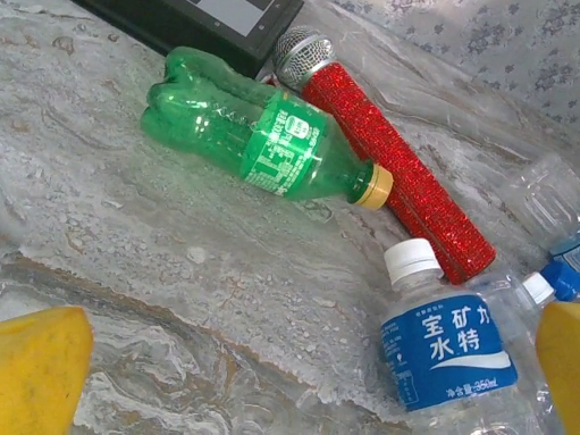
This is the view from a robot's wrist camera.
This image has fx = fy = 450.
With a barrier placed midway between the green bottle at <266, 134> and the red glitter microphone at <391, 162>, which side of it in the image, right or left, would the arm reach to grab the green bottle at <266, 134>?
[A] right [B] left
B
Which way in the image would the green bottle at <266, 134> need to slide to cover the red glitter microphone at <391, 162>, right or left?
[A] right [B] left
A
